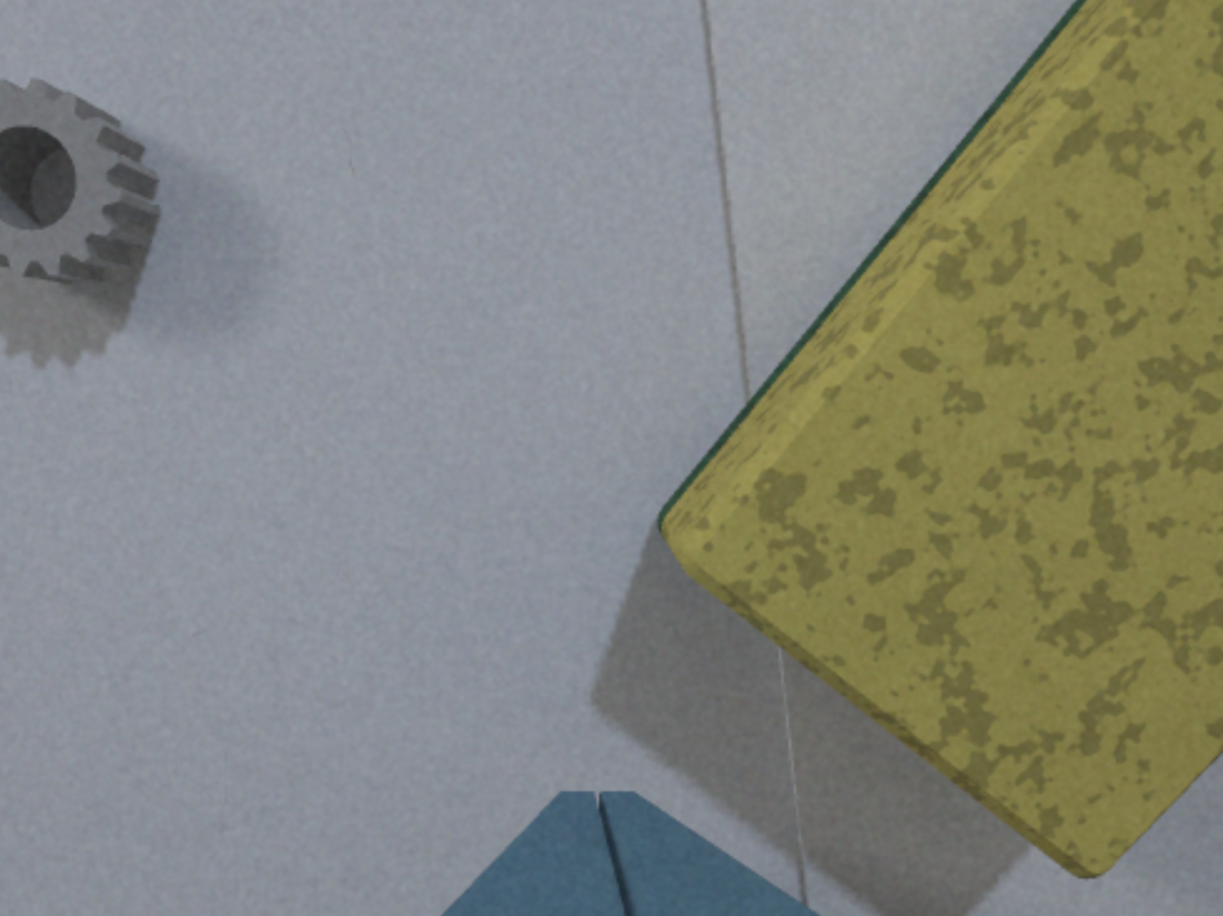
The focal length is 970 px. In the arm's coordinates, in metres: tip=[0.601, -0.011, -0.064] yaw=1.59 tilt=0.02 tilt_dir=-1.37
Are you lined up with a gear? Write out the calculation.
Gear: at (6, 178)
Spot straight below the gripper: (589, 770)
Offset right in the image ~ -0.089 m
Offset up in the image ~ 0.096 m
Image right, in the arm's axes = (cos(yaw), sin(yaw)) = (cos(1.59), sin(1.59)) = (-0.019, 1.000)
Image up, in the arm's axes = (-sin(yaw), cos(yaw)) = (-1.000, -0.019)
Move = offset right * image right + offset up * image up = -0.089 * (-0.019, 1.000) + 0.096 * (-1.000, -0.019) = (-0.094, -0.091) m
Goal = tip + move = (0.601, -0.011) + (-0.094, -0.091) = (0.507, -0.102) m
Distance to move = sqrt((-0.094)**2 + (-0.091)**2) = 0.131 m
Lined up (within 0.02 m)? 0.131 >= 0.02, so no
